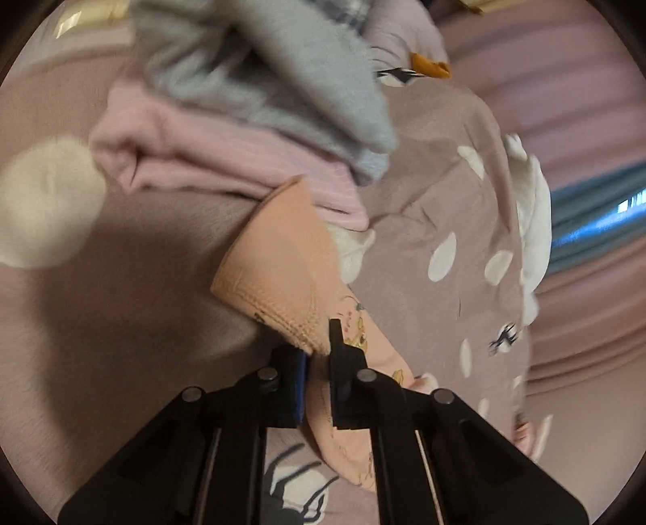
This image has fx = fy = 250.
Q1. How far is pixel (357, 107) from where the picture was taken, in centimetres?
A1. 12.8 cm or so.

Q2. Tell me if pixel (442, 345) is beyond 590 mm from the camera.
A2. No

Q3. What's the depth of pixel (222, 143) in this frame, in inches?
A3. Maybe 3.8 in.

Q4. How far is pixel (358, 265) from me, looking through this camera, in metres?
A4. The camera is 0.180 m from pixel (358, 265).

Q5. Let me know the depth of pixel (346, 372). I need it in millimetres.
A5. Estimated at 86 mm.

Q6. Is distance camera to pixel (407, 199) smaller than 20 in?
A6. Yes

